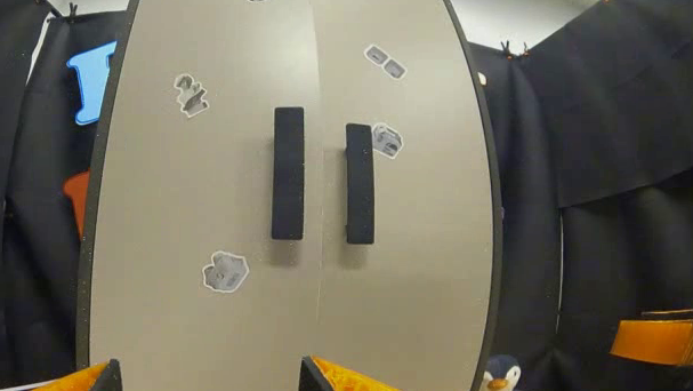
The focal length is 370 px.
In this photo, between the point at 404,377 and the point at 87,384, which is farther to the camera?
the point at 404,377

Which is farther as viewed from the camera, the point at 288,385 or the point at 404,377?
the point at 404,377

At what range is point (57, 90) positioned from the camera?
0.577 meters

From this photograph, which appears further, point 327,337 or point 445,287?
point 445,287

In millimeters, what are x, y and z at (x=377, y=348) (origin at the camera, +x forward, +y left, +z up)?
(265, -32, -132)

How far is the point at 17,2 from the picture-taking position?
0.455 metres

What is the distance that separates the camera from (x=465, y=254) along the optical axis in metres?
0.302

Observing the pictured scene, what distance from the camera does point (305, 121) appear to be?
274mm

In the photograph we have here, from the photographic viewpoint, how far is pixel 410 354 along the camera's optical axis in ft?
0.894

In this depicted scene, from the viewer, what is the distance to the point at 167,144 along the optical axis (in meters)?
0.253

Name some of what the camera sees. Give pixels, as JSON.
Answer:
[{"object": "pale two-door cabinet", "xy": [227, 334]}]

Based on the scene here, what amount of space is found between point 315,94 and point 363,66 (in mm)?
62

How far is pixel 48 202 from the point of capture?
51.1cm

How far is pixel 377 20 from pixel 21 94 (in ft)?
2.379

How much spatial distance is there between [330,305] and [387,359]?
7.4cm

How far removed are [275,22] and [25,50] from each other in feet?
2.297

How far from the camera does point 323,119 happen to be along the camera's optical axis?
286 mm

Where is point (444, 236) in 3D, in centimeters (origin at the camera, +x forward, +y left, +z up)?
(29.8, -8.4, -3.7)
